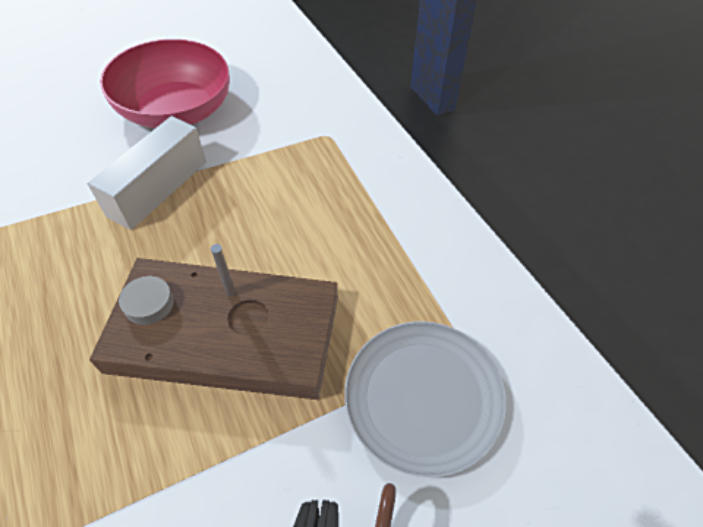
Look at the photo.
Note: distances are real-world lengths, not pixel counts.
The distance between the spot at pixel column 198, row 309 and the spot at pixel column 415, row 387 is 198 mm.
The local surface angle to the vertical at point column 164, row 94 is 90 degrees.
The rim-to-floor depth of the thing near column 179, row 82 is 40 mm.
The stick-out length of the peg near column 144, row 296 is 13 mm.
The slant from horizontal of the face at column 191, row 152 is 90 degrees.
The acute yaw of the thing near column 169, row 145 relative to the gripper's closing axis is 62 degrees.
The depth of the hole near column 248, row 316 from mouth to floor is 5 mm.
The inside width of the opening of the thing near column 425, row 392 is 133 mm.
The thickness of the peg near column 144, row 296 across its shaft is 40 mm.
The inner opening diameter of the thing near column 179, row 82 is 136 mm.
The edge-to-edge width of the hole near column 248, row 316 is 35 mm.
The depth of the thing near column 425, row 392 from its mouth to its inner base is 10 mm.
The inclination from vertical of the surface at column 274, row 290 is 90 degrees.
